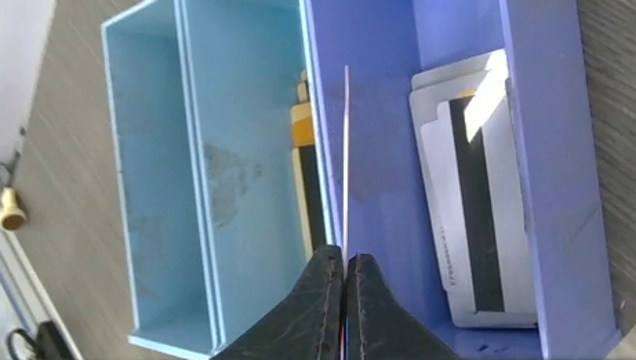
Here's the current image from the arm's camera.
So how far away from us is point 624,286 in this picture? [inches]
Roughly 8.4 inches.
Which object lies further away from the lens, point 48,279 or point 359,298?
Point 48,279, I'd say.
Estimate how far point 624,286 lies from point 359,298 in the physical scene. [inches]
roughly 6.1 inches
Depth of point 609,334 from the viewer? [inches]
Estimated at 8.2 inches.
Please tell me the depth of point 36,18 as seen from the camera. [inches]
Around 22.9 inches.
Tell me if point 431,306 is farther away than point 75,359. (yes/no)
No.
